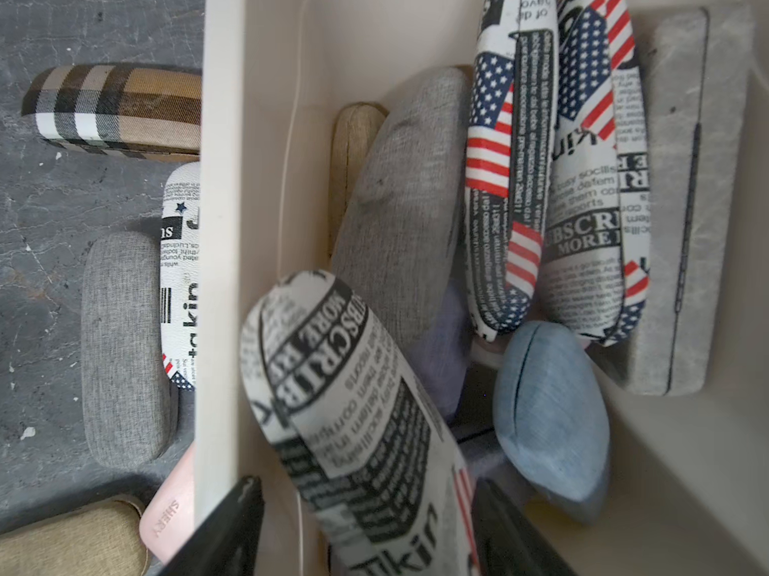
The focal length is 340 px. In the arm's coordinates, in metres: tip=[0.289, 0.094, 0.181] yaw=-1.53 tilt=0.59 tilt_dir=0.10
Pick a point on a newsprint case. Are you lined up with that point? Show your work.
Newsprint case: pixel (354, 416)
Going straight down, the gripper lands at: (373, 493)
Error right in the image ≈ -0.004 m
Error up in the image ≈ 0.023 m
Image right, in the arm's axes = (cos(yaw), sin(yaw)) = (cos(-1.53), sin(-1.53)) = (0.041, -0.999)
Image up, in the arm's axes = (-sin(yaw), cos(yaw)) = (0.999, 0.041)
Move = error right · image right + error up · image up = -0.004 · (0.041, -0.999) + 0.023 · (0.999, 0.041) = (0.023, 0.005) m
Goal = tip + move = (0.289, 0.094) + (0.023, 0.005) = (0.312, 0.099) m
Length of the move = √(0.023² + 0.005²) = 0.024 m
Lined up (within 0.02 m)? 0.024 ≥ 0.02, so no
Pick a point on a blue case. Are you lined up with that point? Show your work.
Blue case: pixel (550, 416)
Going straight down, the gripper lands at: (373, 493)
Error right in the image ≈ 0.074 m
Error up in the image ≈ 0.011 m
Image right, in the arm's axes = (cos(yaw), sin(yaw)) = (cos(-1.53), sin(-1.53)) = (0.041, -0.999)
Image up, in the arm's axes = (-sin(yaw), cos(yaw)) = (0.999, 0.041)
Move = error right · image right + error up · image up = 0.074 · (0.041, -0.999) + 0.011 · (0.999, 0.041) = (0.014, -0.073) m
Goal = tip + move = (0.289, 0.094) + (0.014, -0.073) = (0.303, 0.021) m
Length of the move = √(0.014² + (-0.073)²) = 0.074 m
Lined up (within 0.02 m)? 0.074 ≥ 0.02, so no
